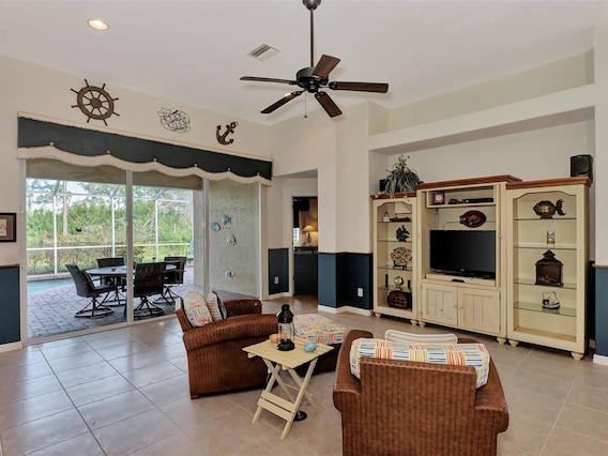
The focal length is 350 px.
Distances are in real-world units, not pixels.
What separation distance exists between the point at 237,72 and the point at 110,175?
2410 millimetres

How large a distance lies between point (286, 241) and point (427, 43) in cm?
449

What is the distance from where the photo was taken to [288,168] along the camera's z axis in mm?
6661

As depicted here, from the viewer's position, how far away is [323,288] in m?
6.02

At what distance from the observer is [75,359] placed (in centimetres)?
390

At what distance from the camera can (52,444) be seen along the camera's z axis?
235 cm

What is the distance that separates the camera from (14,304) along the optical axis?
426 cm

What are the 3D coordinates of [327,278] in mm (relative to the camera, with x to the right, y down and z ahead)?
(401, 876, 5964)

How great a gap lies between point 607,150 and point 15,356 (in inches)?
267

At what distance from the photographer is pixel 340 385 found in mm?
1885

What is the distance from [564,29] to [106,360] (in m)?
6.03

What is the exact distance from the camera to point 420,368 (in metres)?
1.73

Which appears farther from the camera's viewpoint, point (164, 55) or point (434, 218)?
point (434, 218)

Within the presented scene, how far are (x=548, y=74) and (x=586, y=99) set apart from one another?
2.85 feet

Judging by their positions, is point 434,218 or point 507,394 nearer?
point 507,394

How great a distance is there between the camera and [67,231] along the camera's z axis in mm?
4789

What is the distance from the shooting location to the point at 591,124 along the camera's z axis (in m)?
4.06

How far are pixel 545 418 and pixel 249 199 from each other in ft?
18.5

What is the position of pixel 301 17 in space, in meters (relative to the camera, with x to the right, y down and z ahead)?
(-0.02, -2.04, 3.36)

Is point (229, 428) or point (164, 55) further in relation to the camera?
point (164, 55)

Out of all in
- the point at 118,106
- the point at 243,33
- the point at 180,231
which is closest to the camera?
the point at 243,33

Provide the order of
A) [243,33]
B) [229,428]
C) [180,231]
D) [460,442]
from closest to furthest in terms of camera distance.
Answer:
[460,442] → [229,428] → [243,33] → [180,231]

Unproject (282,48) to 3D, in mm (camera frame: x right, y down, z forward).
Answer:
(-247, -2036, 3935)
